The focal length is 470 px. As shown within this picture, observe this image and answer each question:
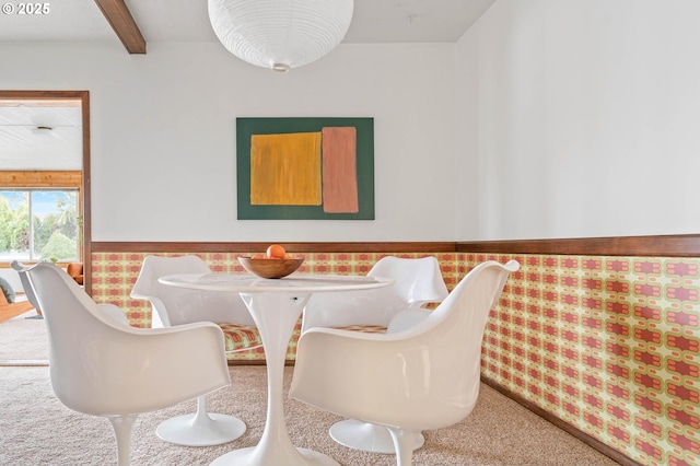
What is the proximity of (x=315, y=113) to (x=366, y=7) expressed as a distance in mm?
865

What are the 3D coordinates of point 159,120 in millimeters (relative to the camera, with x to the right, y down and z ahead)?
(-1474, -866, 3625)

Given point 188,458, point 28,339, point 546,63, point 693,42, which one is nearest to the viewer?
point 693,42

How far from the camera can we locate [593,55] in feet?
7.02

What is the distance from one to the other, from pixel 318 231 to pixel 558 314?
187 centimetres

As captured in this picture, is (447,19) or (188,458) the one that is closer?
(188,458)

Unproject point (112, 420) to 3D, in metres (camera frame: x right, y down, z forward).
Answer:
(-0.73, 0.58, 1.45)

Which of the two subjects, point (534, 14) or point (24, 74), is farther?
point (24, 74)

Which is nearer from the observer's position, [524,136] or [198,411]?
[198,411]

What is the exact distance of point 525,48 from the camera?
8.93ft

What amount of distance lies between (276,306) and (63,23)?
9.45ft

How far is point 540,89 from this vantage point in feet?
8.42

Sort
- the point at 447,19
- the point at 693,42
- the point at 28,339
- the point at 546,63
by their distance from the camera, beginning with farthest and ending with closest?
1. the point at 28,339
2. the point at 447,19
3. the point at 546,63
4. the point at 693,42

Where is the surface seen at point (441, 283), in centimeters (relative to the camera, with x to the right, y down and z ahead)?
(47, 26, 240)

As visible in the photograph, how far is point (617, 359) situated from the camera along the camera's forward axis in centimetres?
196

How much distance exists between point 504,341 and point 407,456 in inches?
66.4

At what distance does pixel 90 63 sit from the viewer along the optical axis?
3617 mm

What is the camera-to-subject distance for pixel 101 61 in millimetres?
3617

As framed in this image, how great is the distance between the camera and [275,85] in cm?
364

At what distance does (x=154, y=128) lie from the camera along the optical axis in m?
3.62

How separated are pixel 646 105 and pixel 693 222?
0.50 meters

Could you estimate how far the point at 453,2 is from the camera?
3.10 meters

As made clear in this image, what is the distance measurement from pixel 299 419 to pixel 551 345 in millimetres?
1353
